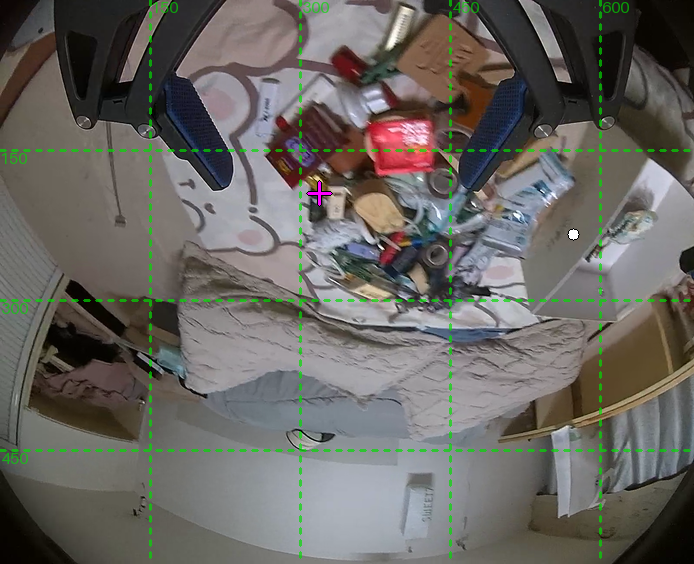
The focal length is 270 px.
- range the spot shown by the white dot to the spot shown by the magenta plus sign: 327 millimeters
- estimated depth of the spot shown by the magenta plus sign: 330 millimeters
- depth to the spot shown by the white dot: 245 millimeters
